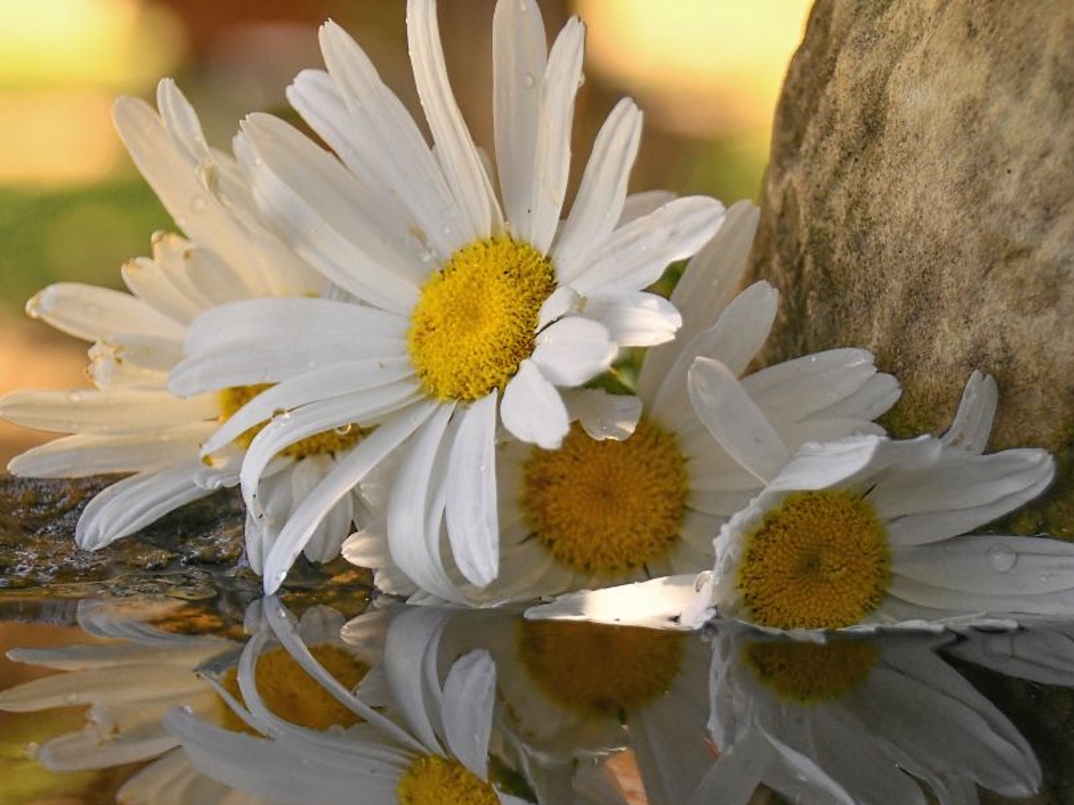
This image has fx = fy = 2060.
**Question:** How far away from the viewer does the daisy flower at (868, 536) sit (centimetres)? Leave out the unit.
**Answer:** 23.3

**Question:** how far the yellow pollen disc at (606, 500) from the white daisy petal at (280, 342)
Use centimetres. Leave out the unit.
**Answer:** 4.2

**Question:** From the camera, how far is the yellow pollen disc at (606, 500) (centimetres)? Leave out the unit.
**Answer:** 24.0

**Question:** Camera-to-white daisy petal at (280, 342) range (centimetres)? Leave out the unit.
**Answer:** 23.7

**Question:** Depth-wise, how much farther is point (906, 222) than point (982, 804) (centimetres)? Leave out the unit.
**Answer:** 5.7

**Question:** If I drew a straight line from point (906, 222) to point (902, 140), how long would it be (centimetres)? Leave out the unit.
**Answer:** 1.0

**Question:** Depth reading at point (902, 140) (centimetres)? Leave out the unit.
**Answer:** 24.7

